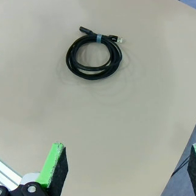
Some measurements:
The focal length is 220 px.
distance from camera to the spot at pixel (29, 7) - 0.585 m
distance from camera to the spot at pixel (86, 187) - 0.446 m
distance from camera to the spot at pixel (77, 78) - 0.513 m
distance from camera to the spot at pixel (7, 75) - 0.531 m
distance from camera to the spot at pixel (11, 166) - 0.470 m
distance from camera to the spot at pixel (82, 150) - 0.468 m
